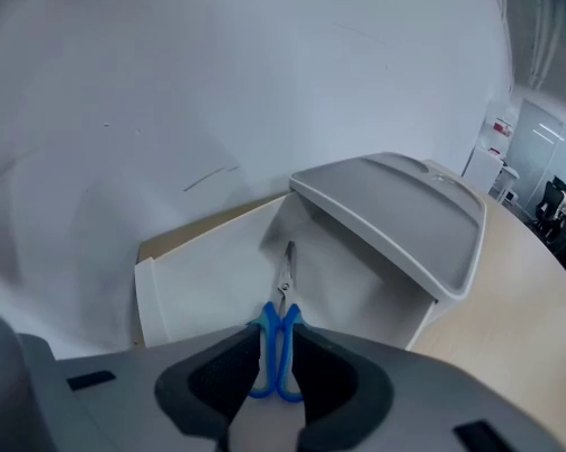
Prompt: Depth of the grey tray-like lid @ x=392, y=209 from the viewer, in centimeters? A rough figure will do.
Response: roughly 14 cm

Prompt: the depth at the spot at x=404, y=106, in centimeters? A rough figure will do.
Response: roughly 36 cm

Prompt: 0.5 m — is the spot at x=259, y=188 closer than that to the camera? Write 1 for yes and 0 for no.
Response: 1

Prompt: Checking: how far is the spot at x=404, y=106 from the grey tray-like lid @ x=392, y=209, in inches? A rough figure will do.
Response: roughly 18 in

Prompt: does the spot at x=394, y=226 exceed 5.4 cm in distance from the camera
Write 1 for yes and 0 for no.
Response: 1

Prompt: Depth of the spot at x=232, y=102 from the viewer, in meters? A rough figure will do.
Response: roughly 0.21 m

